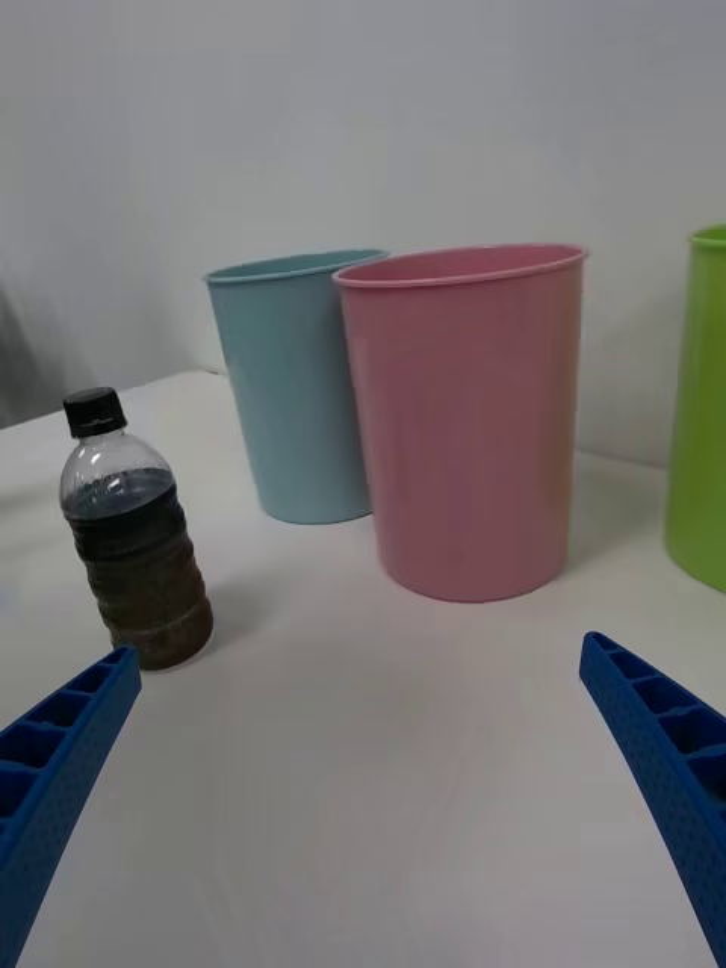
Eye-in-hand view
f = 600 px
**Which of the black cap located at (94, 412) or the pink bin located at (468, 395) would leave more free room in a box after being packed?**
the black cap

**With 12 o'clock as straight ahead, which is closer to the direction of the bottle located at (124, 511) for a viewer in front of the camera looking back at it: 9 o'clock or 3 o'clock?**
3 o'clock

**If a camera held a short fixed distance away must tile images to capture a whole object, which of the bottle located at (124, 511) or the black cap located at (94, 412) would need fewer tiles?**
the black cap

